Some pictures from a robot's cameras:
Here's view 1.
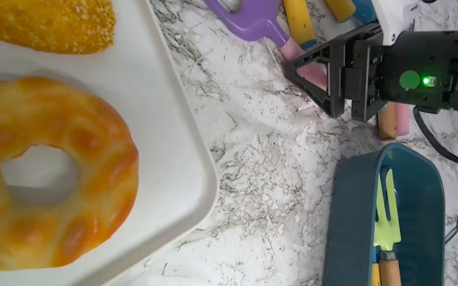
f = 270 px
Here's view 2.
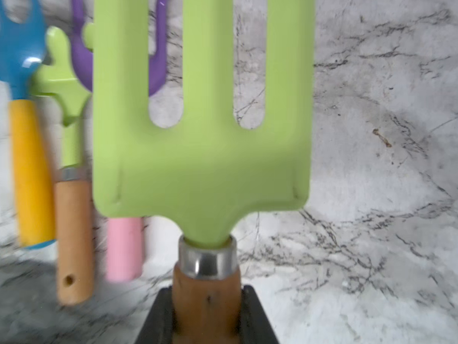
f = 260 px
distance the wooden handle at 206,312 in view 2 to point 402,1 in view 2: 28 centimetres
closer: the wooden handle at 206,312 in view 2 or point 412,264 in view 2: the wooden handle at 206,312 in view 2
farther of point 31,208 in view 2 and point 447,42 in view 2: point 447,42 in view 2
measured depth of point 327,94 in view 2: 22 centimetres
